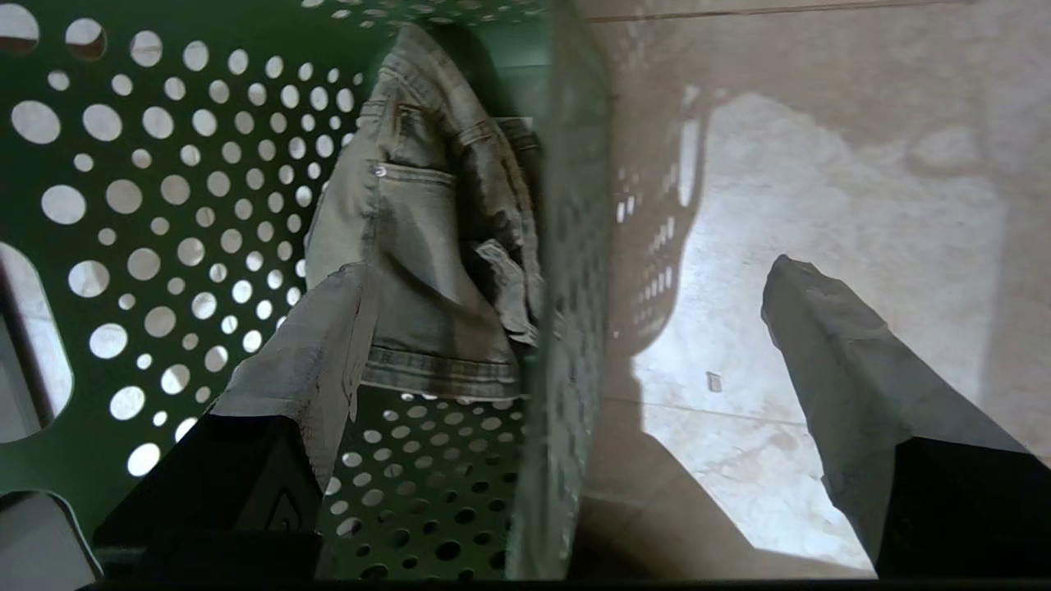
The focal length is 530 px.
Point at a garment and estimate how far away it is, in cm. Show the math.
Pixel: (424, 203)
Opposite edges: (409, 391), (452, 61)
Size in the image = √((452 - 409)² + (391 - 61)²) = 333 px
Physical size ≈ 25.5 cm
Distance = focal length × physical size / size in the image = 530 × 25.5 / 333 = 40.6 cm
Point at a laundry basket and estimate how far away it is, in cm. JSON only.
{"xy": [181, 101], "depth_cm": 32.9}
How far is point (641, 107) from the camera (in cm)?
43.3
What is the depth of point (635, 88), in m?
0.430
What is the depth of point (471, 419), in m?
0.488
